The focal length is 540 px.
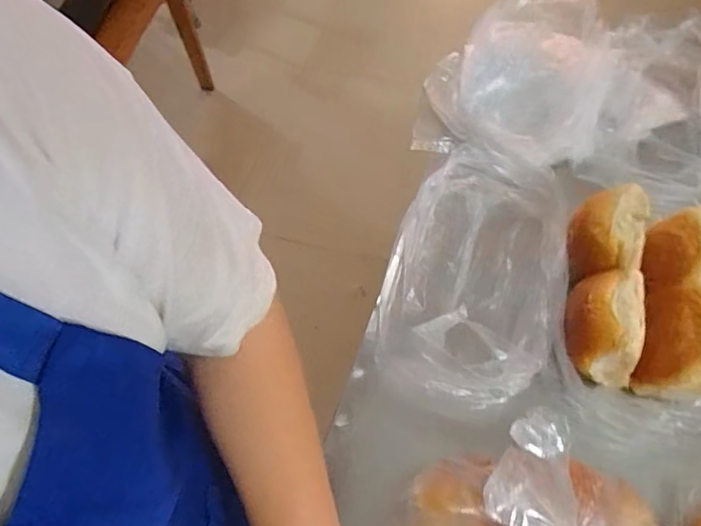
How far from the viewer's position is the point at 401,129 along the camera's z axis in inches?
74.58

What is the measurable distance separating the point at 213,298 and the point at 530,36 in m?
0.842

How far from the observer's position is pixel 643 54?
0.901 m

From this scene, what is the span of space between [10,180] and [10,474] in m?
0.106

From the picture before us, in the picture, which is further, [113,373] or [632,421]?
[632,421]

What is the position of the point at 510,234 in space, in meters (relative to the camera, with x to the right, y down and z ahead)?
(0.212, -0.037, 0.717)

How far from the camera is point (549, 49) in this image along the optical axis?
93.4 cm

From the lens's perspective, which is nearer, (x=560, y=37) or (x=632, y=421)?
(x=632, y=421)

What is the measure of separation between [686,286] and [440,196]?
322 millimetres

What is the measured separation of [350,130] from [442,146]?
120.2 cm

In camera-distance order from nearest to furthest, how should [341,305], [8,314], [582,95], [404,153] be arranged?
[8,314] < [582,95] < [341,305] < [404,153]

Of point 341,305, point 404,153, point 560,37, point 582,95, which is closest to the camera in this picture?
point 582,95

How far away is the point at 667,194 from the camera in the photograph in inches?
29.47

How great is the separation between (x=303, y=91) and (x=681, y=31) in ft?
4.909

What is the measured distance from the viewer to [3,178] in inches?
7.77

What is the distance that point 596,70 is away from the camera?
2.952 feet

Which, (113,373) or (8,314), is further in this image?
(113,373)

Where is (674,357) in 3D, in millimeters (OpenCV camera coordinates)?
(348, 102, 581)

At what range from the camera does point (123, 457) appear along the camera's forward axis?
25.3 cm

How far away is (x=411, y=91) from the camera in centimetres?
192.8

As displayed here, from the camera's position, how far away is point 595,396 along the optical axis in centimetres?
61.0

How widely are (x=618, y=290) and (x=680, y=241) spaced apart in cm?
13.0

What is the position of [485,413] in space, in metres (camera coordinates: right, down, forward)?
(0.165, 0.183, 0.659)
